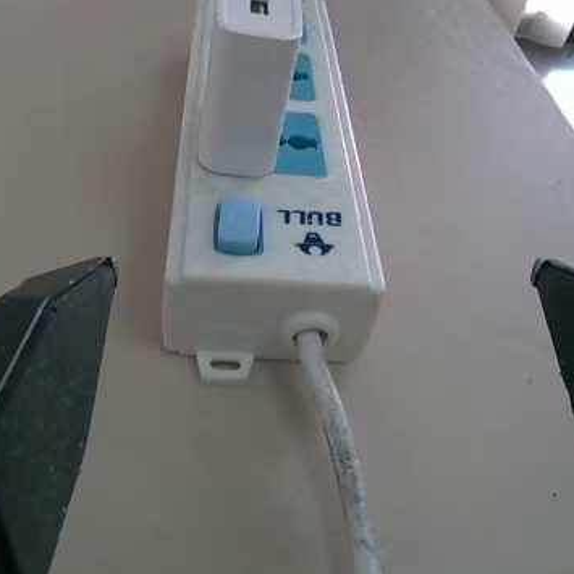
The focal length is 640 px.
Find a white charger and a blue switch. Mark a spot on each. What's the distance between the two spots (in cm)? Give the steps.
White charger: pixel (249, 75), depth ≈ 15.9 cm
Blue switch: pixel (236, 227), depth ≈ 16.2 cm
Gap across the image ≈ 3.8 cm
Depth gap = 16.2 − 15.9 = 0.3 cm
Total distance = √(gap across the image² + depth gap²) = √(3.8² + 0.3²) = 3.8 cm
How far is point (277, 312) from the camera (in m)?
0.163
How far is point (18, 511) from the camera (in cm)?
6.6
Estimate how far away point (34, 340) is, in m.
0.072
